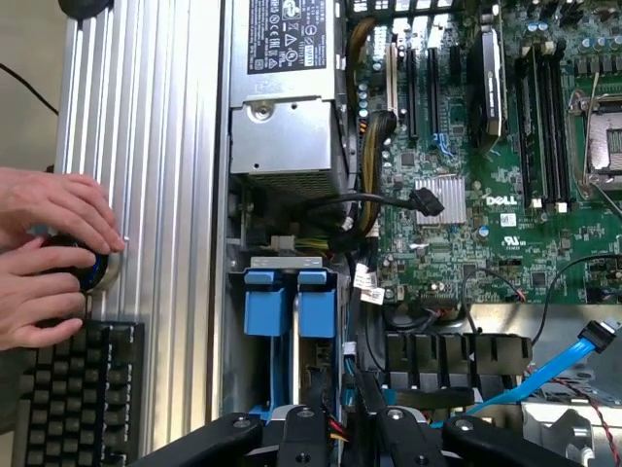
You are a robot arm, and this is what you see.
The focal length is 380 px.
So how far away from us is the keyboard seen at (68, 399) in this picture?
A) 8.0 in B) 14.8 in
B

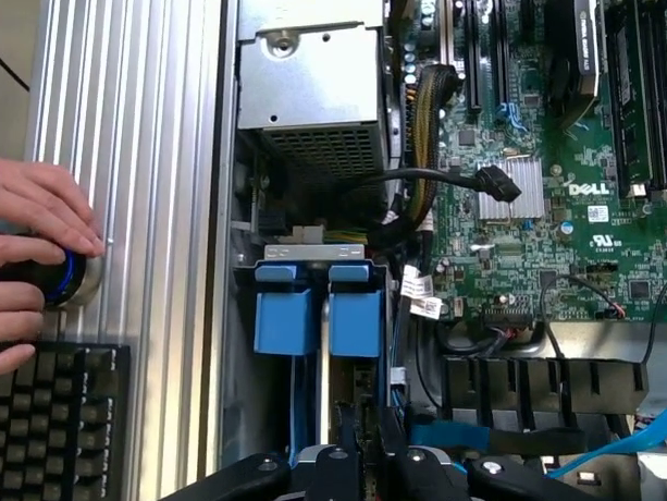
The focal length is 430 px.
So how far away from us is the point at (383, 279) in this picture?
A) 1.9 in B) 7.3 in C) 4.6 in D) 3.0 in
B

